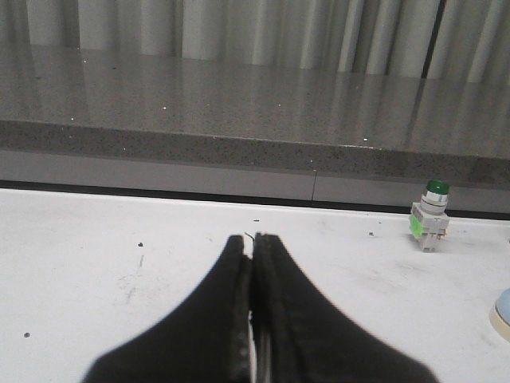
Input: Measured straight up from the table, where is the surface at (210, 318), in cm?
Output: 20
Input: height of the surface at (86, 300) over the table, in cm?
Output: 0
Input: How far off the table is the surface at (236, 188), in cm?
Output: 2
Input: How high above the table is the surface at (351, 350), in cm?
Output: 21
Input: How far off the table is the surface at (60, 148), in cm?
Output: 6
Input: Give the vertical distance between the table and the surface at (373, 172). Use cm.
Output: 6
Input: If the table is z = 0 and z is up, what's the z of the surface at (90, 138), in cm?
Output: 8
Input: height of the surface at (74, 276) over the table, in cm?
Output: 0
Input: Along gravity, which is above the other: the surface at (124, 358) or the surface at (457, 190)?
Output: surface at (124, 358)
